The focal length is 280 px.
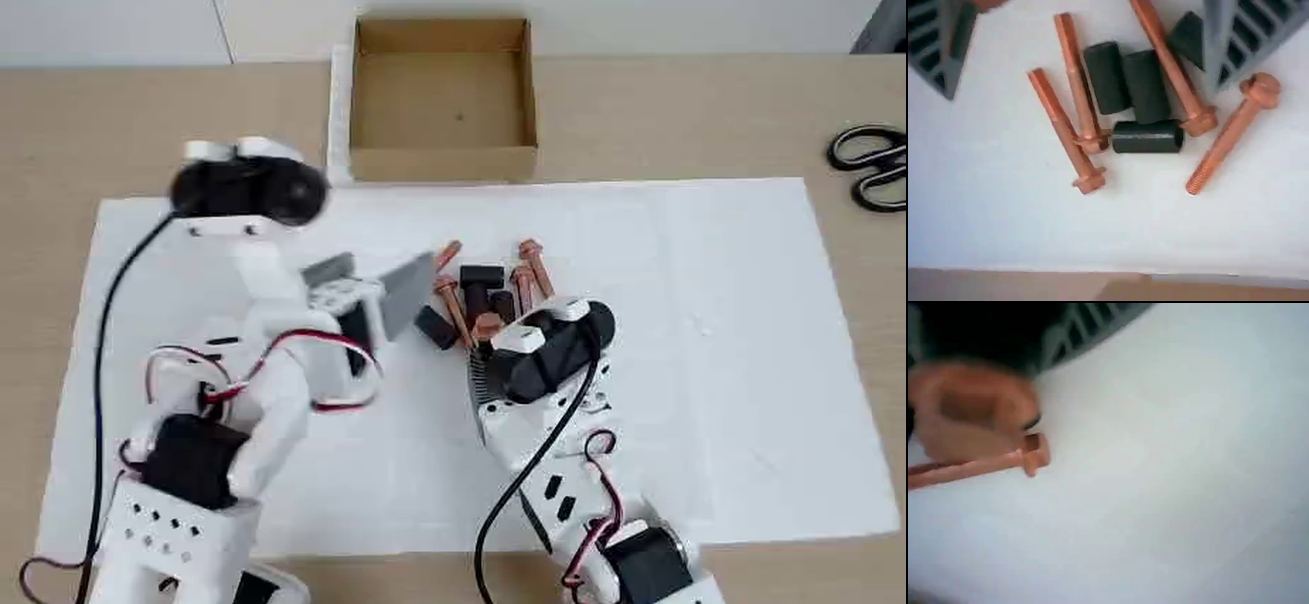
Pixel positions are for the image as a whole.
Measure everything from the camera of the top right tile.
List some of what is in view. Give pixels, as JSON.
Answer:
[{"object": "crosswise sleeve", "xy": [1147, 136]}]

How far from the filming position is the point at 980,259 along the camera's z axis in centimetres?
23.2

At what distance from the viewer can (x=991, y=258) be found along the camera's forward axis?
232mm
